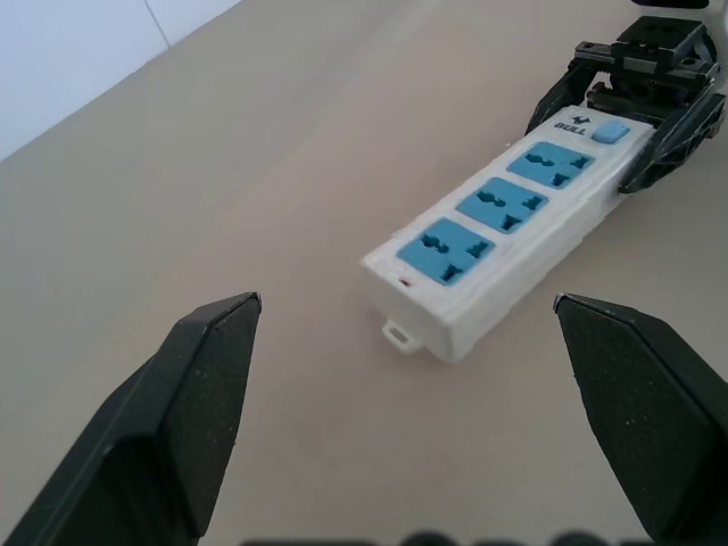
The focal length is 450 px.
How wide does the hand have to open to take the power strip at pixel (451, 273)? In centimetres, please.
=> about 6.6 centimetres
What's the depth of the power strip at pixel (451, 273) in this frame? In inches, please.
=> about 8.5 inches
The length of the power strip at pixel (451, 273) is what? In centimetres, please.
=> about 18.5 centimetres
